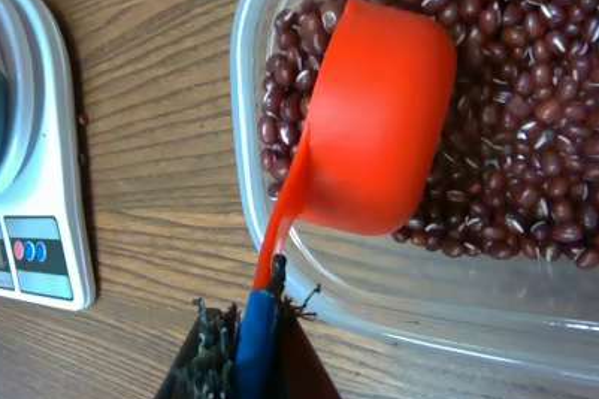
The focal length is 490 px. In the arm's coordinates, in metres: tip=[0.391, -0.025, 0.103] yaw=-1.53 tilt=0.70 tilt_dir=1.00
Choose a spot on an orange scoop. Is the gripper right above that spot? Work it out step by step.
Orange scoop: pixel (353, 187)
Going straight down, the gripper lands at: (404, 251)
Gap right in the image ≈ 0.005 m (measured in the arm's xy plane; from this camera angle, the point appears left of the landing spot)
Gap up in the image ≈ 0.027 m
Image right, in the arm's axes = (cos(yaw), sin(yaw)) = (cos(-1.53), sin(-1.53)) = (0.041, -0.999)
Image up, in the arm's axes = (-sin(yaw), cos(yaw)) = (0.999, 0.041)
Move = gap right × image right + gap up × image up = 0.005 × (0.041, -0.999) + 0.027 × (0.999, 0.041) = (0.027, -0.004) m
Target = tip + move = (0.391, -0.025) + (0.027, -0.004) = (0.418, -0.029) m
Distance to move = √(0.027² + (-0.004)²) = 0.027 m
Lined up (within 0.02 m)? 0.027 ≥ 0.02, so no
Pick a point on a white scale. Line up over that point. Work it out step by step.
White scale: pixel (21, 226)
Going straight down, the gripper lands at: (404, 251)
Gap right in the image ≈ -0.262 m
Gap up in the image ≈ -0.023 m (measured in the arm's xy plane; from this camera angle, the point appears above the landing spot)
Image right, in the arm's axes = (cos(yaw), sin(yaw)) = (cos(-1.53), sin(-1.53)) = (0.041, -0.999)
Image up, in the arm's axes = (-sin(yaw), cos(yaw)) = (0.999, 0.041)
Move = gap right × image right + gap up × image up = -0.262 × (0.041, -0.999) + (-0.023) × (0.999, 0.041) = (-0.034, 0.261) m
Target = tip + move = (0.391, -0.025) + (-0.034, 0.261) = (0.357, 0.236) m
Distance to move = √((-0.034)² + 0.261²) = 0.263 m
Lined up already (within 0.02 m)? 0.263 ≥ 0.02, so no
